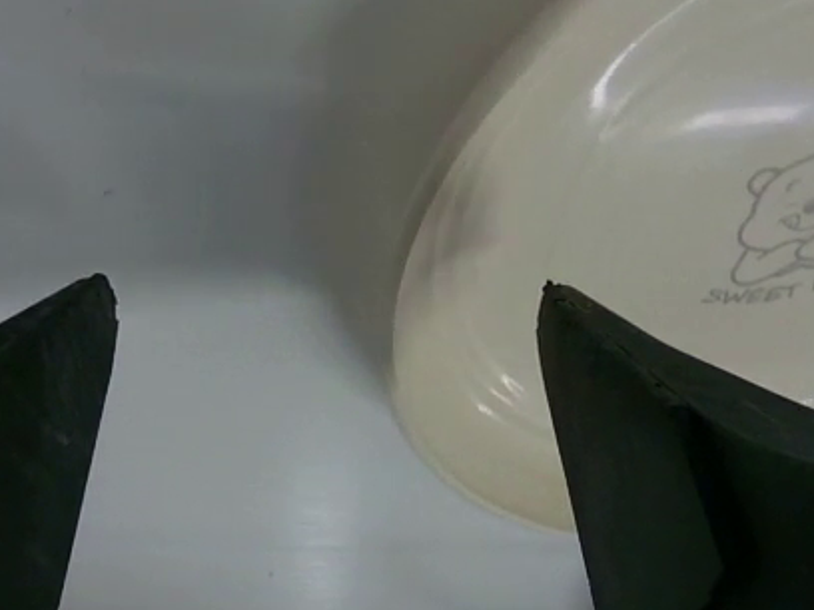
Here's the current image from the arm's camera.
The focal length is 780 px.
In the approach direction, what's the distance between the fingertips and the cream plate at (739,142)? It's 1.2 in.
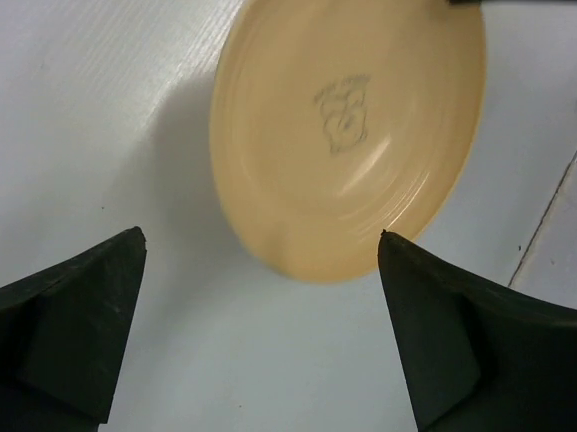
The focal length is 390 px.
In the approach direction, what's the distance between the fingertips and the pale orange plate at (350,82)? It's 4.4 in.
